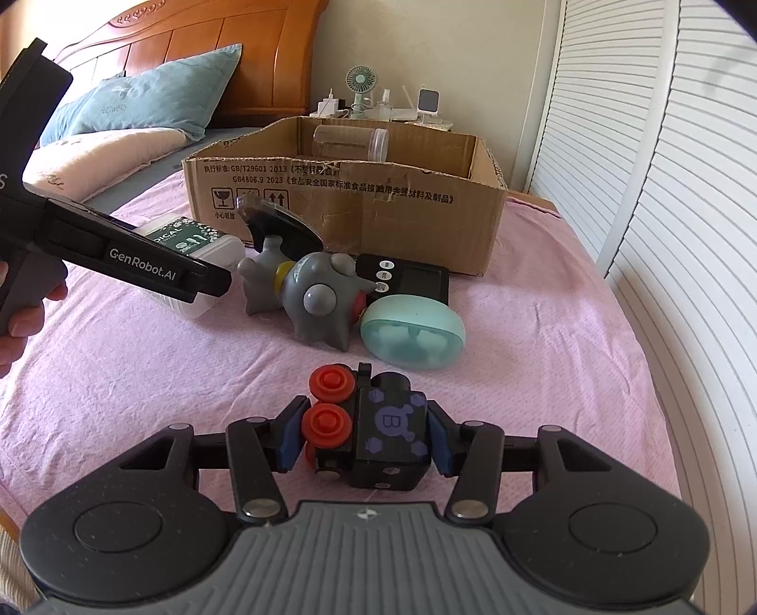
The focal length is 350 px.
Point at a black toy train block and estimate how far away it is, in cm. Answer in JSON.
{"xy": [366, 428], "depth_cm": 11.7}
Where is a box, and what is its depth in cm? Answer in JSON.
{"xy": [432, 206], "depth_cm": 22.9}
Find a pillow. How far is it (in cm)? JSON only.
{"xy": [180, 94], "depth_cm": 81.0}
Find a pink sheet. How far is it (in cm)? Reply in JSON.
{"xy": [114, 368], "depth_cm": 17.3}
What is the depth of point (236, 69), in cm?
93.7
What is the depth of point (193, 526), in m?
0.048
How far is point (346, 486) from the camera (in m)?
0.134
